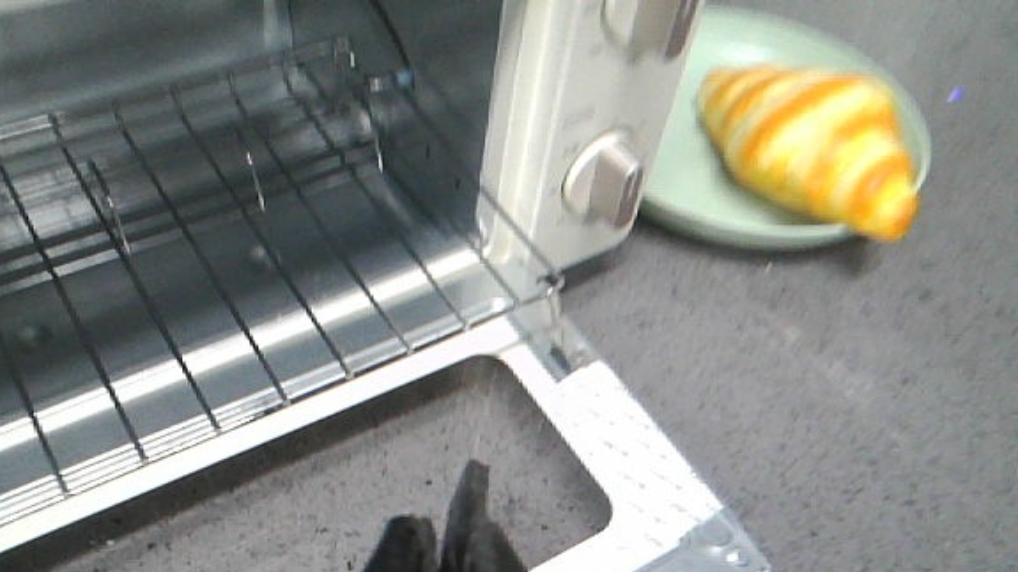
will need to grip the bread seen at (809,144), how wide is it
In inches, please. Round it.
3
